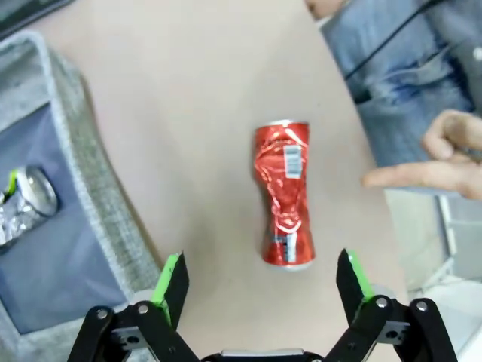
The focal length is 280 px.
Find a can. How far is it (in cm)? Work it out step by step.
Position in the image: (286, 194)
Endpoints: (279, 121), (286, 267)
Apparent size = √((286 − 279)² + (267 − 121)²) = 146 px
True size ≈ 12.1 cm
Depth = focal length × true size ÷ apparent size = 280 × 12.1 ÷ 146 = 23.2 cm
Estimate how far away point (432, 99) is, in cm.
24.6
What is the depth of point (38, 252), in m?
0.215
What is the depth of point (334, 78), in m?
0.288
